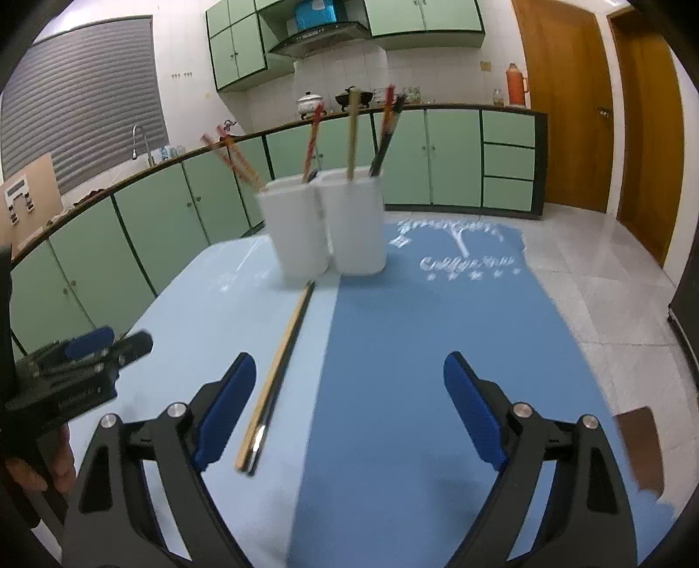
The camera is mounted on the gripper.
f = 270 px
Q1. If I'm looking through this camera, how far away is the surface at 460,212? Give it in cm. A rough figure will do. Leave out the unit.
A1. 175

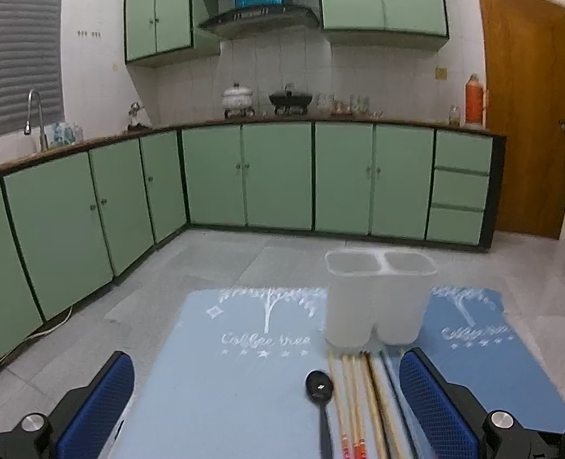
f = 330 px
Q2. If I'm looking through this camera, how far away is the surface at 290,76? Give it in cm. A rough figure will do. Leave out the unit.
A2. 235

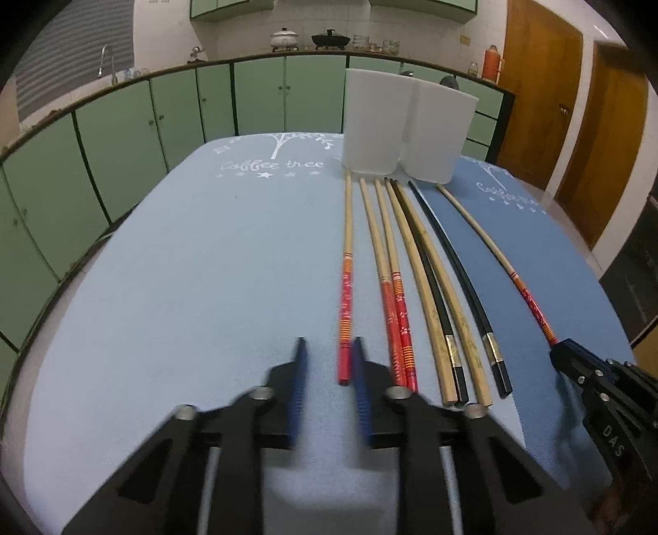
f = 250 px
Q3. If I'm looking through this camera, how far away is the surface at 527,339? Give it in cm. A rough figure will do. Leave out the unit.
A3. 13

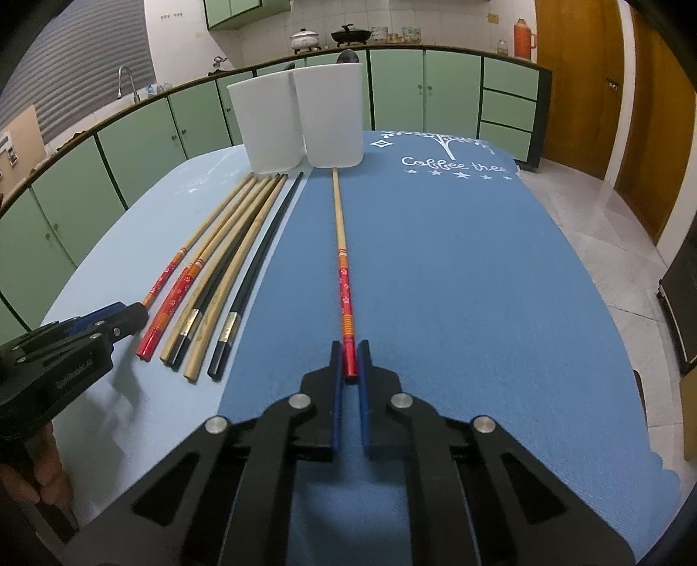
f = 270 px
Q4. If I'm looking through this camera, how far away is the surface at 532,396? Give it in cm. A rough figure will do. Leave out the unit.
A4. 10

